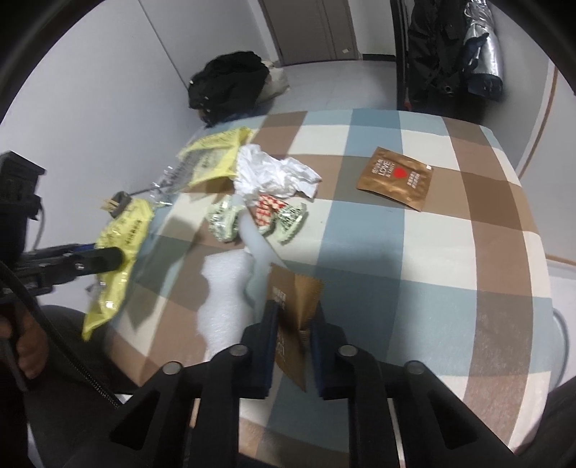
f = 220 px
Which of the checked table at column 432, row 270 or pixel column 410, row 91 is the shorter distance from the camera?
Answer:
The checked table at column 432, row 270.
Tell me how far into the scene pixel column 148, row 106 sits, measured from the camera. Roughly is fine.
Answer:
~75 centimeters.
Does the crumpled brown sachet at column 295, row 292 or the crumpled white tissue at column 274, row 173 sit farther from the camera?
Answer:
The crumpled white tissue.
